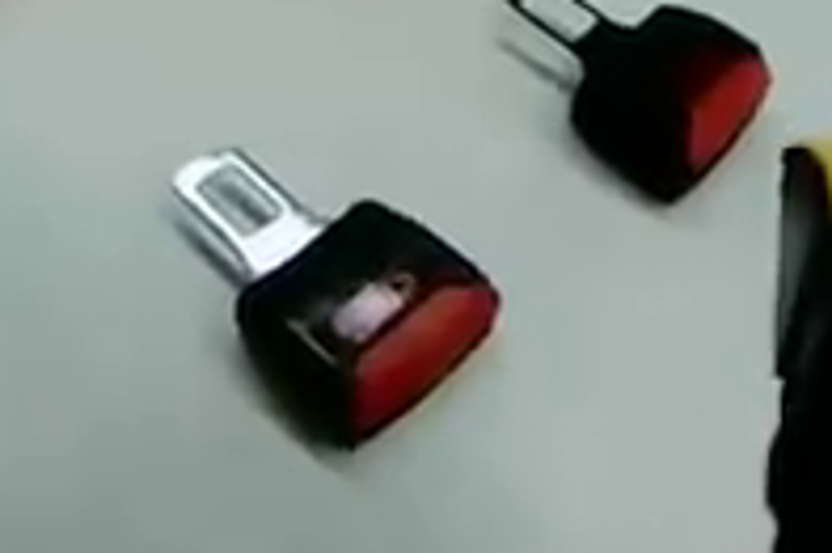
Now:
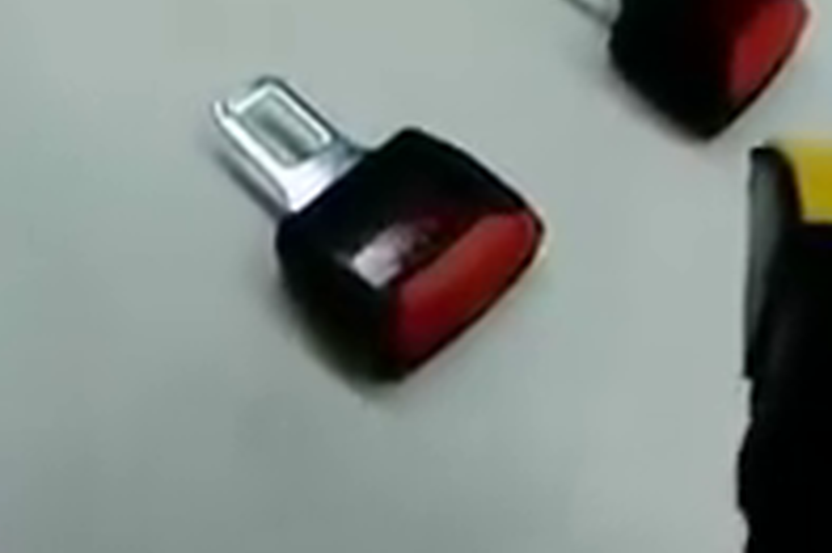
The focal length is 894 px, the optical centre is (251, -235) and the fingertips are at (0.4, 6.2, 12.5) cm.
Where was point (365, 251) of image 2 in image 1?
[325, 320]
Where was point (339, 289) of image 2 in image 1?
[300, 357]
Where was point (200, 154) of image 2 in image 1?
[162, 223]
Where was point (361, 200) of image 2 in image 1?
[320, 270]
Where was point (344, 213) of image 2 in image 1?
[303, 282]
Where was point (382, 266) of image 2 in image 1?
[342, 335]
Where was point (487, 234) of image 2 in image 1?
[445, 305]
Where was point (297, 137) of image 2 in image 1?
[257, 206]
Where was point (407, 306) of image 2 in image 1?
[366, 375]
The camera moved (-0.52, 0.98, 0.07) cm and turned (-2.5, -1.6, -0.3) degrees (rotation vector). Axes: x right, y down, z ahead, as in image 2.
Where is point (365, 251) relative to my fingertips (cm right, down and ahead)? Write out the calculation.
Same point in image 1: (325, 320)
Lens distortion: too large to triangulate
Estimated depth ≈ 17.1 cm
Right of the camera ≈ 2.5 cm
Down from the camera ≈ 10.5 cm
From the fingertips = (right, down, depth) − fingertips = (2.5, 10.5, 17.1) − (0.4, 6.2, 12.5) = (2.1, 4.3, 4.6) cm
If I closed now, would that point be between the fingertips? no
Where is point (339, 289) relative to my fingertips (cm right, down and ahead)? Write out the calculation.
Same point in image 1: (300, 357)
Lens distortion: too large to triangulate
Estimated depth ≈ 16.8 cm
Right of the camera ≈ 1.9 cm
Down from the camera ≈ 11.3 cm
From the fingertips = (right, down, depth) − fingertips = (1.9, 11.3, 16.8) − (0.4, 6.2, 12.5) = (1.5, 5.1, 4.3) cm
If I closed now, would that point be between the fingertips? no
